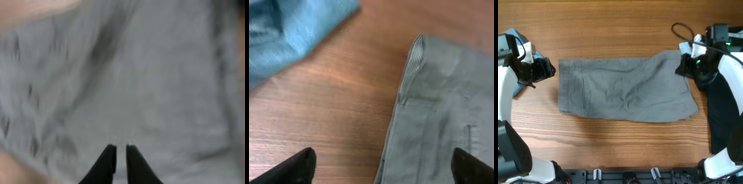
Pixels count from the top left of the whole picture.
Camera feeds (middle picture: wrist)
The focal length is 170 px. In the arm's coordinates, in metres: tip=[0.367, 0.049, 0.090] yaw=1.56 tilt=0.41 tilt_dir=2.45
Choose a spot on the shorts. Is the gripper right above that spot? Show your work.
Shorts: at (469, 95)
Going straight down, the gripper lands at: (360, 112)
Offset right in the picture ≈ 0.145 m
Offset up in the picture ≈ 0.016 m
Picture right, in the arm's axes = (cos(yaw), sin(yaw)) = (cos(1.56), sin(1.56)) = (0.011, 1.000)
Picture up, in the arm's axes = (-sin(yaw), cos(yaw)) = (-1.000, 0.011)
Move = offset right · picture right + offset up · picture up = 0.145 · (0.011, 1.000) + 0.016 · (-1.000, 0.011) = (-0.014, 0.145) m
Target = tip + move = (0.367, 0.049) + (-0.014, 0.145) = (0.353, 0.194) m
Distance to move = √((-0.014)² + 0.145²) = 0.146 m
Lined up (within 0.02 m)? 0.146 ≥ 0.02, so no
